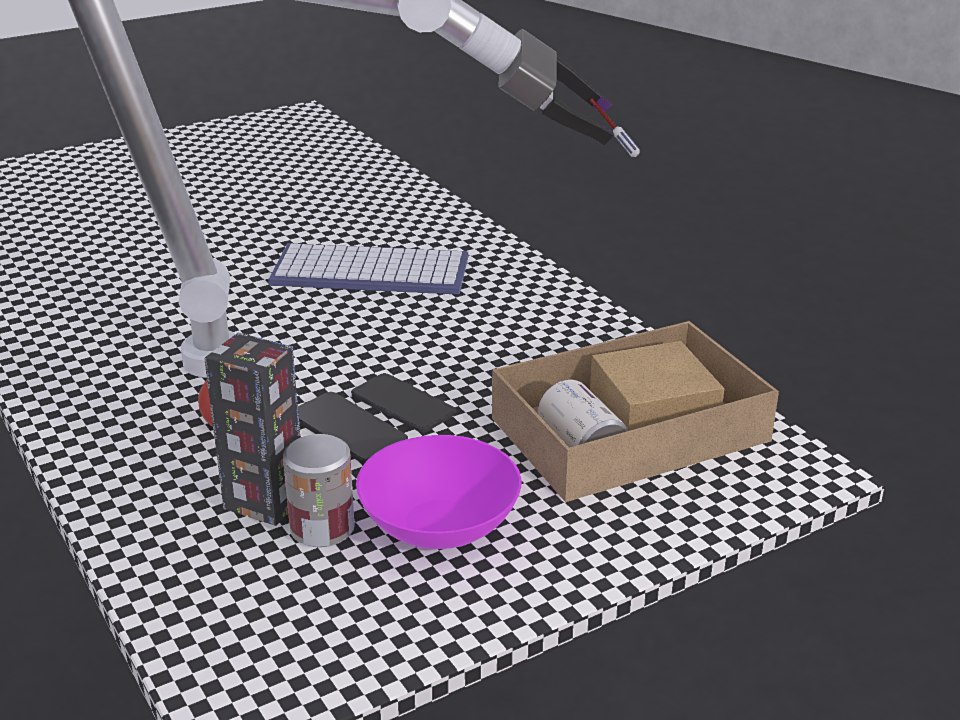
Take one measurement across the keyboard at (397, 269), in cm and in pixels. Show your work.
Real span ≈ 30.0 cm
Opposite edges: (276, 264), (464, 273)
Apparent span = √((464 − 276)² + (273 − 264)²) = 188 px
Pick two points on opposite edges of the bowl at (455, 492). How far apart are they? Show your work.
Real span ≈ 18.5 cm
Opposite edges: (357, 492), (519, 492)
Apparent span = 519 − 357 = 162 px
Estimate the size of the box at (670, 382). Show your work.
Real span ≈ 15.2 cm
Opposite edges: (595, 395), (712, 376)
Apparent span = √((712 − 595)² + (395 − 376)²) = 119 px
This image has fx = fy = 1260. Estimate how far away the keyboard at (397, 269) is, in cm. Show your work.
Distance from the camera = focal length × real span ÷ apparent span = 1260 × 30.0 ÷ 188 = 201.1 cm
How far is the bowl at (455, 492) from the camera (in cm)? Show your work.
Distance from the camera = focal length × real span ÷ apparent span = 1260 × 18.5 ÷ 162 = 143.9 cm
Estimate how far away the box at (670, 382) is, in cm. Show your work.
Distance from the camera = focal length × real span ÷ apparent span = 1260 × 15.2 ÷ 119 = 160.9 cm
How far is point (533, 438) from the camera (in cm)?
153.8
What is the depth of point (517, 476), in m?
1.438
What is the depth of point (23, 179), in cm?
233.7
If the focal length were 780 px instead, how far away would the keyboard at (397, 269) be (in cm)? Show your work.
Distance from the camera = focal length × real span ÷ apparent span = 780 × 30.0 ÷ 188 = 124.5 cm
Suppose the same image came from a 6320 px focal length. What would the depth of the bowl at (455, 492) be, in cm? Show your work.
Distance from the camera = focal length × real span ÷ apparent span = 6320 × 18.5 ÷ 162 = 721.7 cm
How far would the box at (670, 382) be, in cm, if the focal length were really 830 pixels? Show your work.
Distance from the camera = focal length × real span ÷ apparent span = 830 × 15.2 ÷ 119 = 106.0 cm
